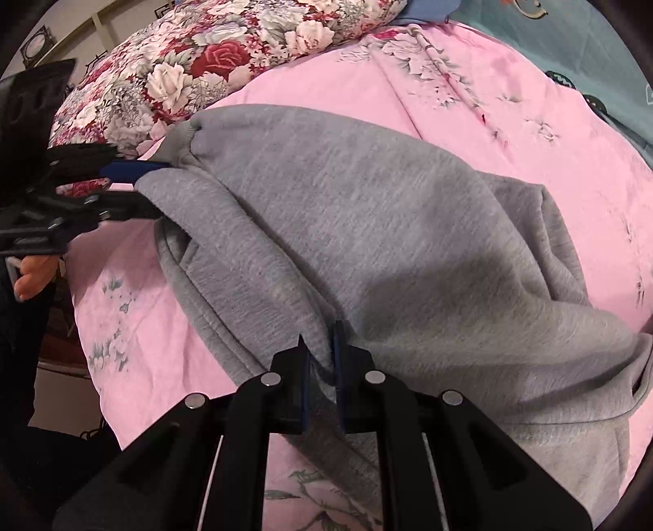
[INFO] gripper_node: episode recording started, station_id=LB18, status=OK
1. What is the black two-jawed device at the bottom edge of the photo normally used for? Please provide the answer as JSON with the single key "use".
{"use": "gripping and picking up objects"}
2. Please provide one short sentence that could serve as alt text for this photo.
A grey garment lies on pink floral fabric in front of a black gripper.
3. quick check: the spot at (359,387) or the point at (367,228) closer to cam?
spot at (359,387)
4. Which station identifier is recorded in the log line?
The station identifier recorded in the log line is LB18.
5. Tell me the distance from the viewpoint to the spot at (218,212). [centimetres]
12.6
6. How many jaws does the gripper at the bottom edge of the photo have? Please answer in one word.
Two
